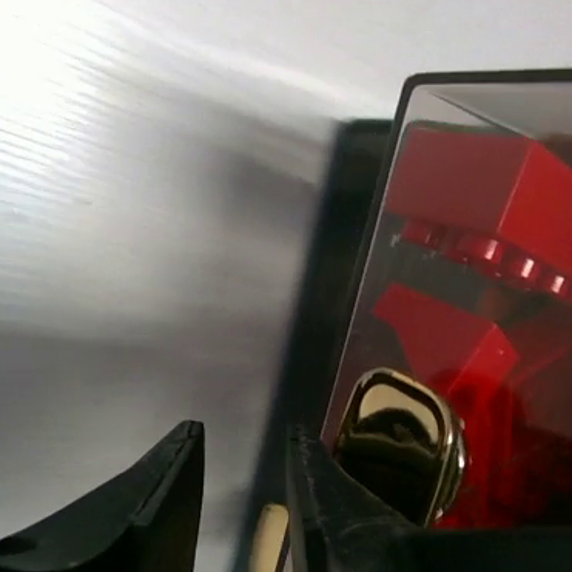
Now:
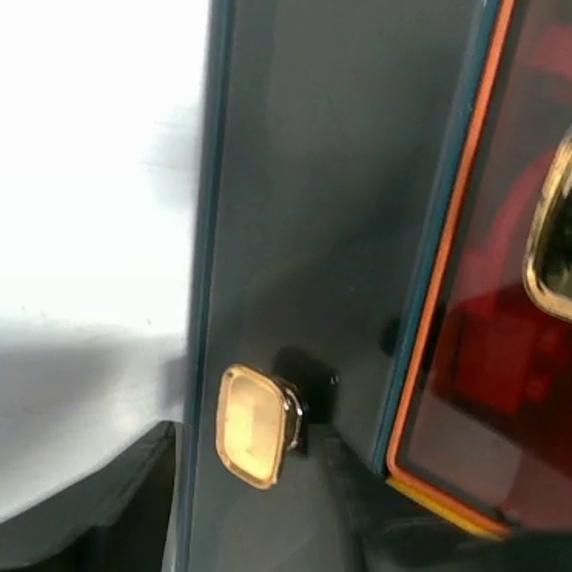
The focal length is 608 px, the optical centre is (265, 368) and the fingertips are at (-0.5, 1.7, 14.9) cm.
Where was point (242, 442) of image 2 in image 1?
[264, 568]
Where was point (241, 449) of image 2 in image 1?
out of view
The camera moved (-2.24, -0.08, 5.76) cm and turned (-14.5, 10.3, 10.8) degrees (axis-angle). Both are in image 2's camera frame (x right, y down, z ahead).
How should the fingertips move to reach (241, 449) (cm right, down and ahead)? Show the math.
Same point in image 1: out of view, so can't triangulate
Estimated depth ≈ 19.3 cm
Right of the camera = (x − centre x) × depth ÷ focal length = (241 − 265) × 19.3 ÷ 608 = -0.8 cm
Down from the camera = (y − centre y) × depth ÷ focal length = (449 − 368) × 19.3 ÷ 608 = 2.6 cm
Offset = (right, down, depth) − fingertips = (-0.8, 2.6, 19.3) − (-0.5, 1.7, 14.9) = (-0.3, 0.9, 4.4) cm
Would the fingertips close on that exact spot? no
